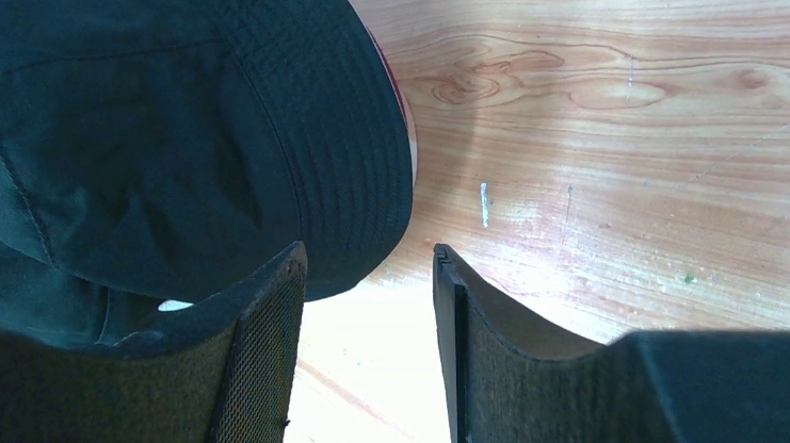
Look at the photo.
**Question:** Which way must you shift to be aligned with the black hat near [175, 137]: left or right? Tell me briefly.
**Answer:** Left, that's it.

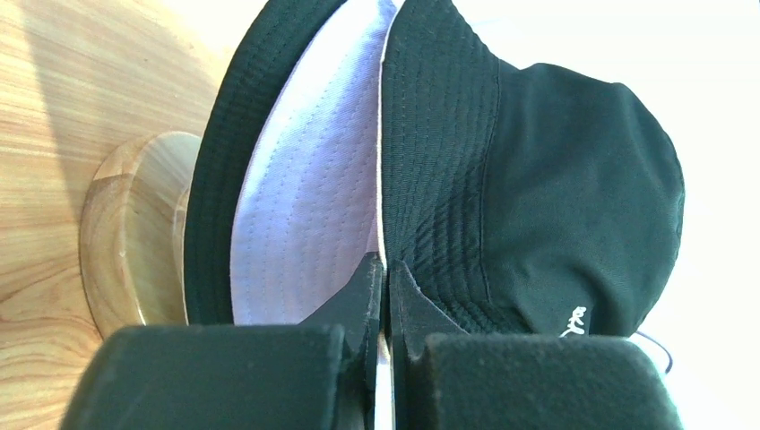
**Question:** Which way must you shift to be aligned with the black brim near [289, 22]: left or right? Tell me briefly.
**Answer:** Left, that's it.

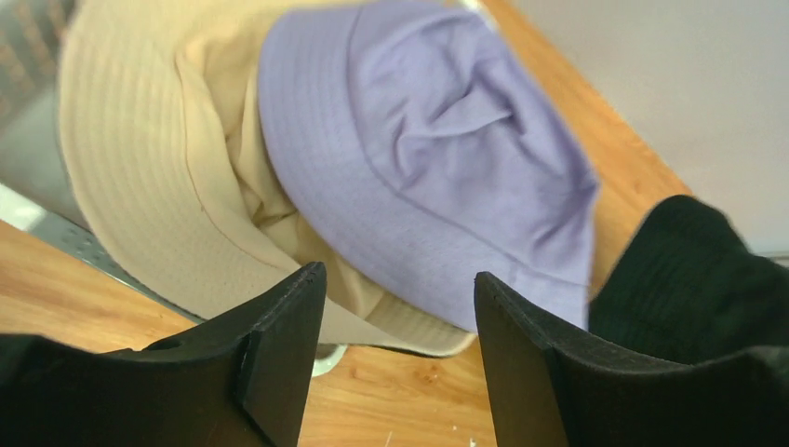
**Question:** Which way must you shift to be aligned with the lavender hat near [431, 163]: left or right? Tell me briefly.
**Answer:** Right, that's it.

